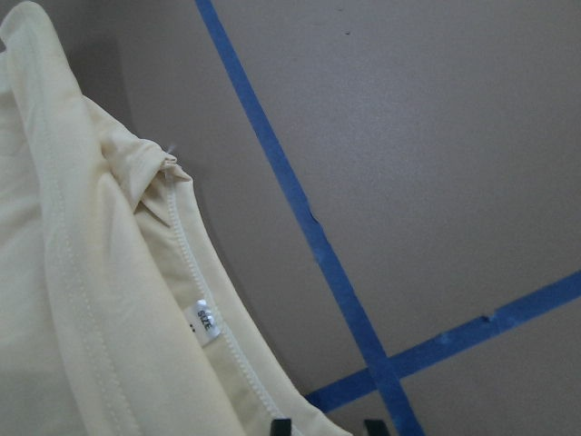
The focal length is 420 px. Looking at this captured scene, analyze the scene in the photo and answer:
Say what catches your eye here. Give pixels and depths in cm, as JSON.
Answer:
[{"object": "small white neck label", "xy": [207, 320], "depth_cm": 20.5}]

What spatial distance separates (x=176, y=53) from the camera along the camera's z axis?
0.28m

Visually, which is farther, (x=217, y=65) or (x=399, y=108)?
(x=217, y=65)

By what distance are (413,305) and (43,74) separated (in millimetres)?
249

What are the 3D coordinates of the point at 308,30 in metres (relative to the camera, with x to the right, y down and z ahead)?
(0.011, -0.119, 0.268)

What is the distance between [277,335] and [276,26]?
0.637ft

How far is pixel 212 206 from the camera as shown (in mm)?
230

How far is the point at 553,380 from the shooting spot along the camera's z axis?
0.17 m

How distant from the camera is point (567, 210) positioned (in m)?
0.20

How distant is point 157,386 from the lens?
7.04 inches

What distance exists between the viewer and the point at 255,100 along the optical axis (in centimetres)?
25.3

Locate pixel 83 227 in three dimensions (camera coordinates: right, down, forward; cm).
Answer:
(-10.8, 0.6, 21.8)

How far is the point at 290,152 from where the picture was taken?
23.5cm

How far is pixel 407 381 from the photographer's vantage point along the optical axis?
7.21 inches

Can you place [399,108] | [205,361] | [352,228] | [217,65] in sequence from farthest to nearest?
[217,65] > [399,108] > [352,228] > [205,361]

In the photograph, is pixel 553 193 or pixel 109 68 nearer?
pixel 553 193

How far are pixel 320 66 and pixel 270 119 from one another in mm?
46

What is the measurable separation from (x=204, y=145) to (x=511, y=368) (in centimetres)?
19.2
